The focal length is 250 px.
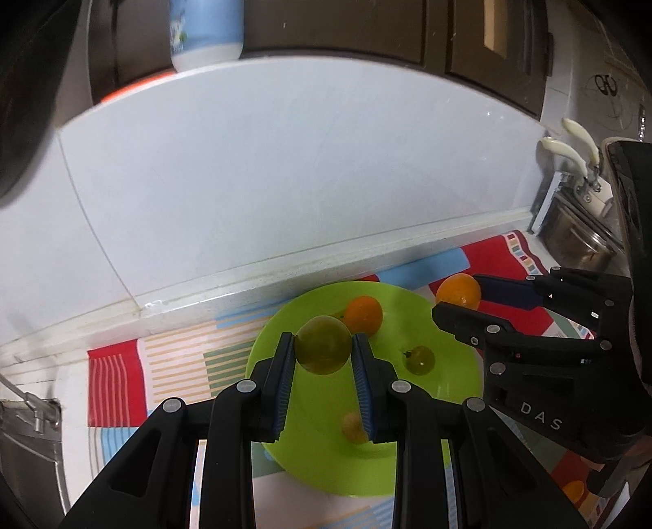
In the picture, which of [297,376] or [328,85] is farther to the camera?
[297,376]

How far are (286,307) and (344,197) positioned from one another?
12.3 centimetres

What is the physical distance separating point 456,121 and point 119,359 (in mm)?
456

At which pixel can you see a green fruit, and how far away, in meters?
(322, 344), 0.105 meters

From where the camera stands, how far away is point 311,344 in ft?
0.347

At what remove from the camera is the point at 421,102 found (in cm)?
18.1

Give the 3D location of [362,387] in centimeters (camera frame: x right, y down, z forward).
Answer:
(1.4, 4.1, 8.4)

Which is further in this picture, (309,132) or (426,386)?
(426,386)

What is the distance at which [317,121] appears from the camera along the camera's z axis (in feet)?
0.557

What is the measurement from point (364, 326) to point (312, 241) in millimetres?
100

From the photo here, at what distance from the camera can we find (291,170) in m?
0.193

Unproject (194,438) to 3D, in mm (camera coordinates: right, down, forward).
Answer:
(-40, 51, 58)

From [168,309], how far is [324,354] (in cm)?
19.8

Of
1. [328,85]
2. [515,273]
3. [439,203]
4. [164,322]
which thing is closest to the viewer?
[328,85]

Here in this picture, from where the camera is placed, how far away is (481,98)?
190 millimetres

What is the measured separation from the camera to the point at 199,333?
236 millimetres

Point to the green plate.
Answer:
(444, 455)

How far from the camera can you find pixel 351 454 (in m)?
0.163

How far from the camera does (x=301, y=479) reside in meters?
0.139
